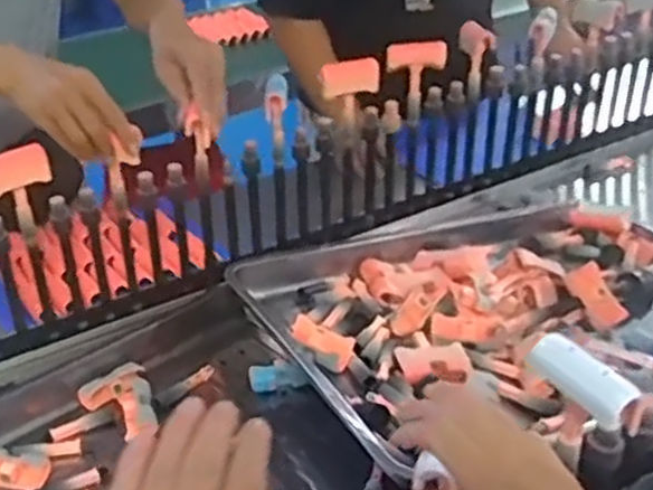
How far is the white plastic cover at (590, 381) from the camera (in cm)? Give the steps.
Edges: (527, 351), (621, 426)
Real size ≈ 7.8 cm
Size in pixels = √((621 - 527)² + (426 - 351)²) = 120 px
Focal length ≈ 820 px
Distance from the camera = focal length · real size / size in pixels = 820 · 7.8 / 120 = 53.3 cm
